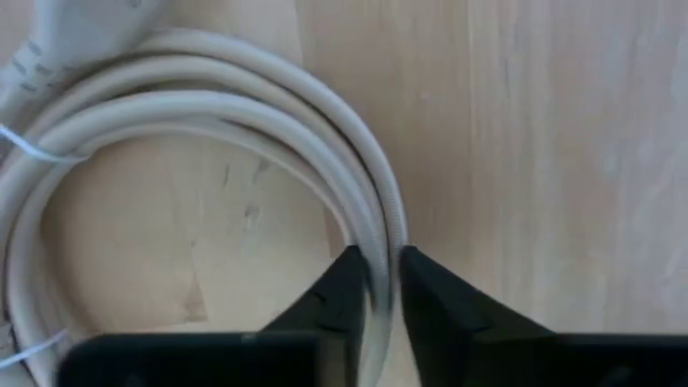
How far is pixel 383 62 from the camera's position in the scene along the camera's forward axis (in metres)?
0.086

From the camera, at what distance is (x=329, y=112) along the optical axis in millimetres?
87

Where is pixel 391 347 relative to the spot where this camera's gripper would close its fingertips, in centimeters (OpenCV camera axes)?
(0.5, 3.1, 0.7)

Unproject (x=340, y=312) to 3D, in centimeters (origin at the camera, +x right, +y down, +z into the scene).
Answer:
(-0.1, 2.2, 6.5)

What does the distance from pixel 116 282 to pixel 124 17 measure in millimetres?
73

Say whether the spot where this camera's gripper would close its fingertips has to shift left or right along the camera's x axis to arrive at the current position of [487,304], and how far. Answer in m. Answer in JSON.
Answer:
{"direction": "right", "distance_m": 0.018}

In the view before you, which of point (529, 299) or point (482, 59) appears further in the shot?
point (529, 299)

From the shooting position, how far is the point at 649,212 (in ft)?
0.340

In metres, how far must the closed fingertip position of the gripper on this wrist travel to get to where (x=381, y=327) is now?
0.021

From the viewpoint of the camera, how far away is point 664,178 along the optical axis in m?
0.101

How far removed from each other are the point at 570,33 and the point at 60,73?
4.96 inches

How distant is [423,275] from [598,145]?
6.3 centimetres

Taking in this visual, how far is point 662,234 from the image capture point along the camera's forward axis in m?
0.106

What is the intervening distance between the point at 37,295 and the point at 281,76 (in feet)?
0.321

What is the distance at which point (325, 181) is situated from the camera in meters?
0.094

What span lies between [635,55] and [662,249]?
0.061m

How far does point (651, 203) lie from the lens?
0.103m

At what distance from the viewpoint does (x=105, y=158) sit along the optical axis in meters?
0.093

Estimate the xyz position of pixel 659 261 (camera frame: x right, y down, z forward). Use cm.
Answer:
(9.9, 2.0, 10.9)

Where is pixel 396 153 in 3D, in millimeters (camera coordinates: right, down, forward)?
(13, -12, 94)

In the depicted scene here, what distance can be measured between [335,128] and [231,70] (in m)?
0.029

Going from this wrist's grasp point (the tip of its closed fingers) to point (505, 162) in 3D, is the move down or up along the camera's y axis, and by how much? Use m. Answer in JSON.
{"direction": "up", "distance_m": 0.029}

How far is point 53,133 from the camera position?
0.281 ft
